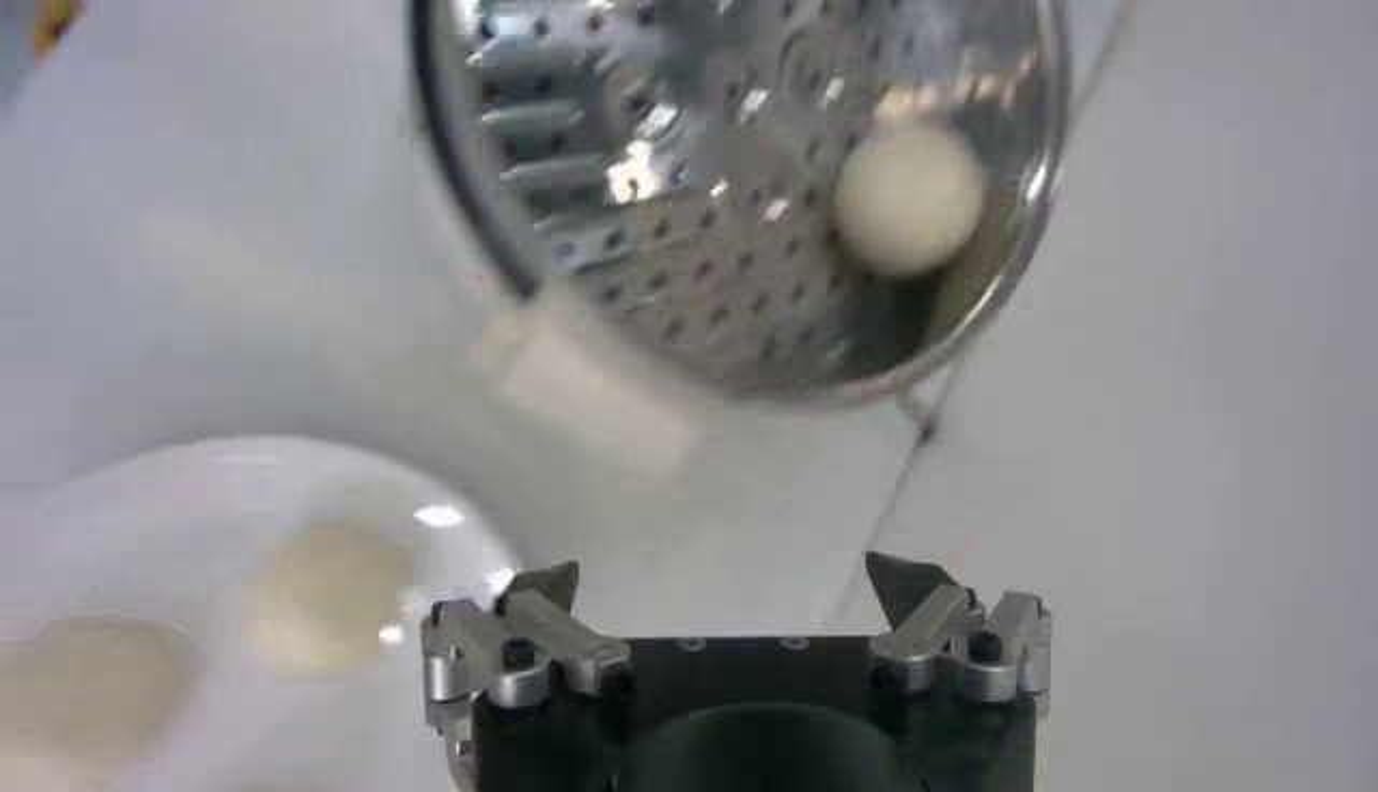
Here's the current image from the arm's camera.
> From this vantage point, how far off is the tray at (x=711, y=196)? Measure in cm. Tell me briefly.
The tray at (x=711, y=196) sits 33.8 cm from the camera.
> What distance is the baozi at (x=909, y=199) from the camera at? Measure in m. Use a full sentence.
The camera sees the baozi at (x=909, y=199) at a depth of 0.356 m.
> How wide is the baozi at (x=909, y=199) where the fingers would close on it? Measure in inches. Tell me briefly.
Measured across, the baozi at (x=909, y=199) comes to 3.2 in.
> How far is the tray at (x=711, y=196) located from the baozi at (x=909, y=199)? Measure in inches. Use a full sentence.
In the real scene, the tray at (x=711, y=196) and the baozi at (x=909, y=199) are separated by 4.0 in, point to point.
